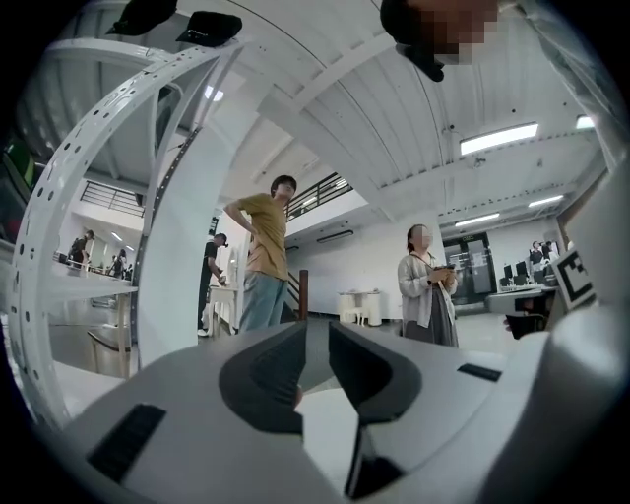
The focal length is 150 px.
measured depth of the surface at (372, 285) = 3.54 m
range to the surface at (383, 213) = 3.40 m
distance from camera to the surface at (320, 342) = 2.08 m
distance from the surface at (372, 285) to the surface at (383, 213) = 1.83 m
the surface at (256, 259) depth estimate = 0.89 m
